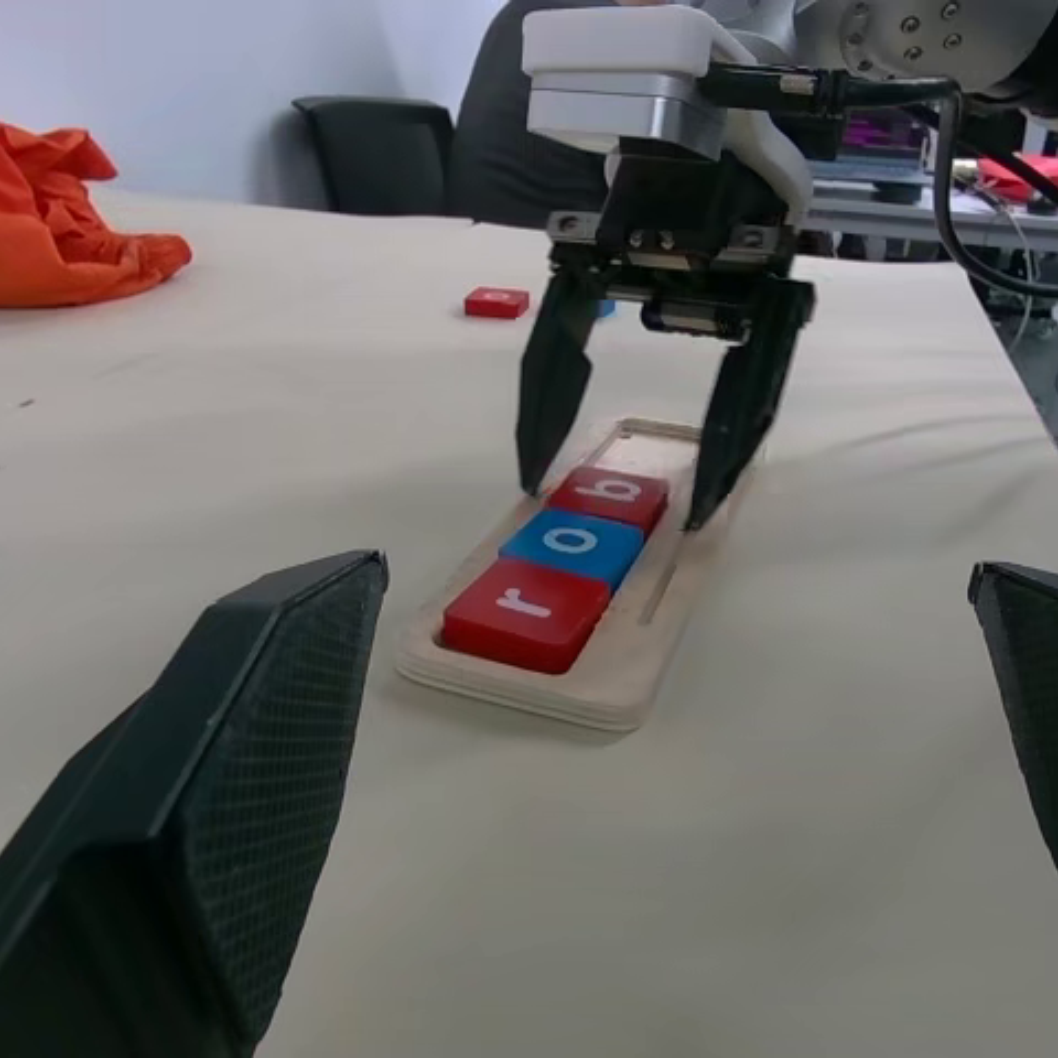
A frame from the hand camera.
Question: What is the longest dimension of the small blue tile at (x=585, y=545)?
Answer: about 30 mm

Question: For this image, determine the depth of the small blue tile at (x=585, y=545).
Answer: about 224 mm

